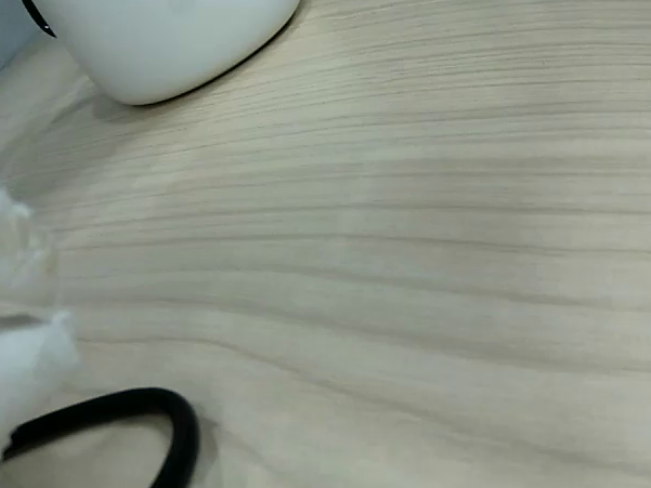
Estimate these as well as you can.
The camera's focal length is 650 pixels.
In the comparison between point <86, 305> and point <630, 287>, the closer to the camera is point <630, 287>.
The photo places point <409, 324> at a depth of 91 millimeters.
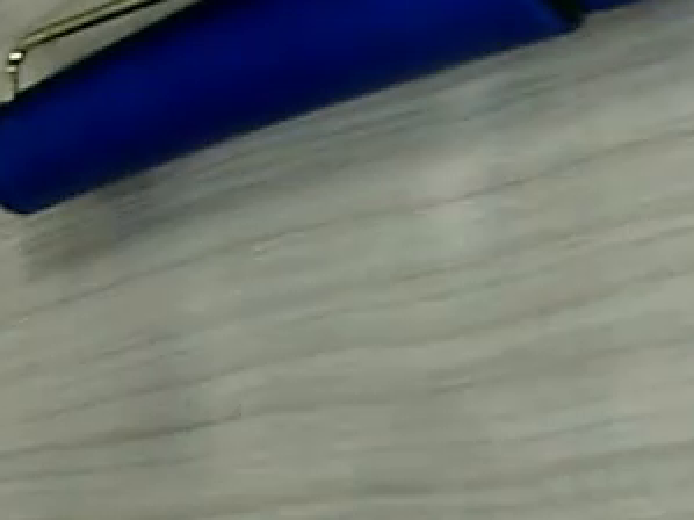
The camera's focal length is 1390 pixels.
The photo places point <61, 186> at a depth of 128 millimeters.
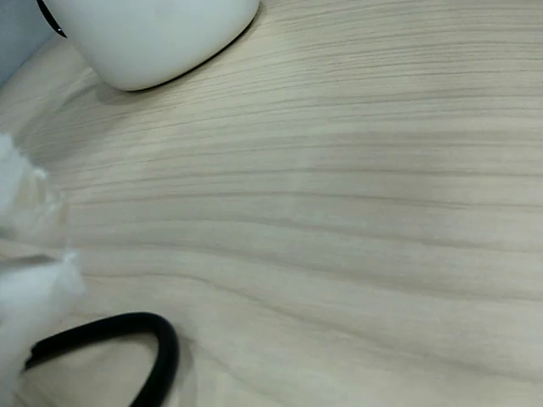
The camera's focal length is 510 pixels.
The photo places point <114, 65> at a depth of 174 millimeters.
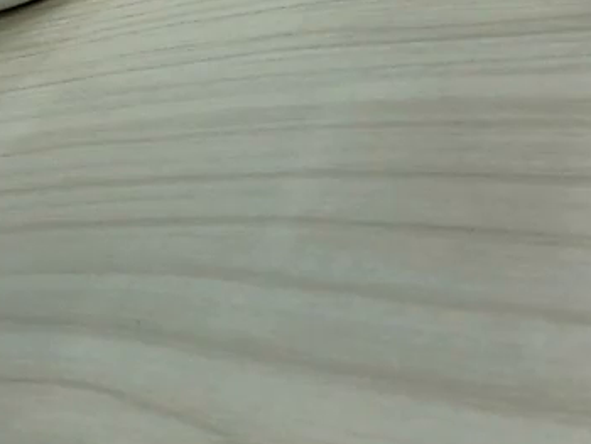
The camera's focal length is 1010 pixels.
The photo places point <406, 63> at a depth of 122 millimeters.
